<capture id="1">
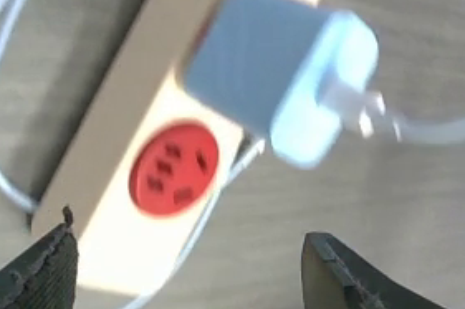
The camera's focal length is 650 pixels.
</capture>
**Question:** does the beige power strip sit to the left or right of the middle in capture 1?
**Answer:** Left

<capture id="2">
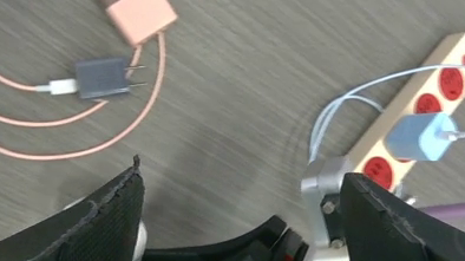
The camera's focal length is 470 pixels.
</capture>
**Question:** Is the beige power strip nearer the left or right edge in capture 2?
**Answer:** Right

